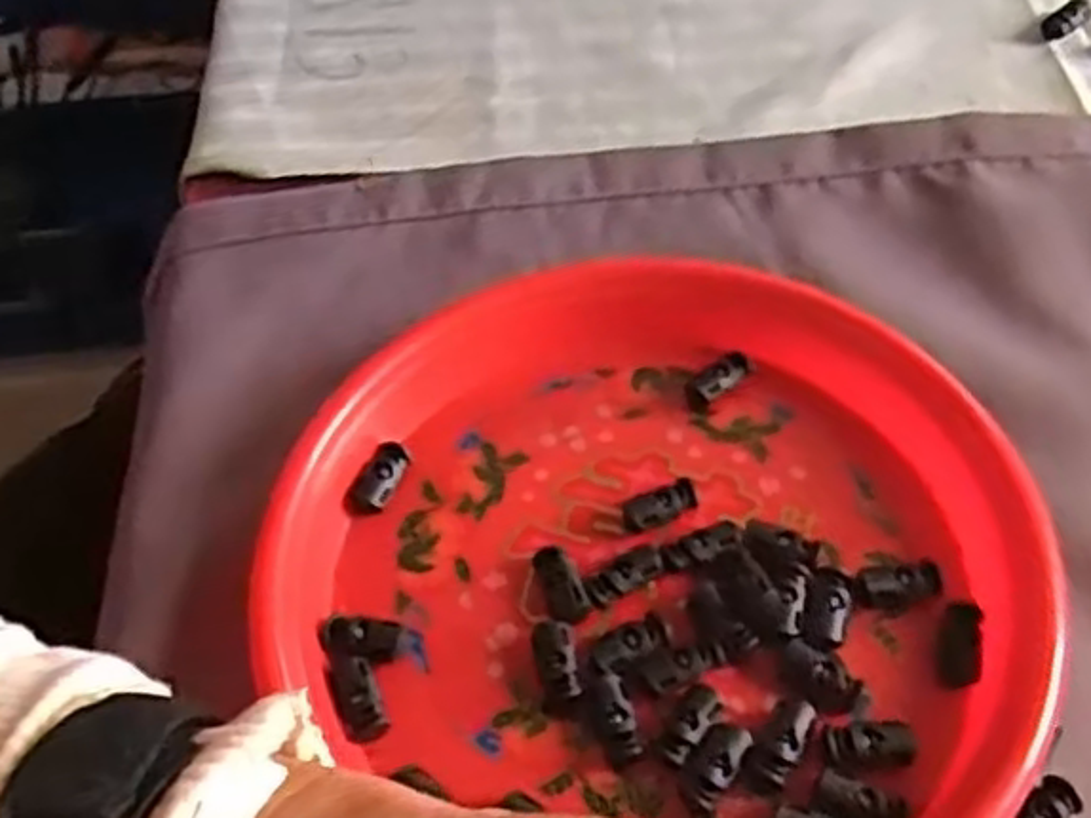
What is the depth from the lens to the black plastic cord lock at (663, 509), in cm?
41.4
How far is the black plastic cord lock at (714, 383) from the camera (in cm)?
44.4
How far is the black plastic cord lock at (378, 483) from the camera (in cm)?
43.0
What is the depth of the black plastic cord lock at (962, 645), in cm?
38.0
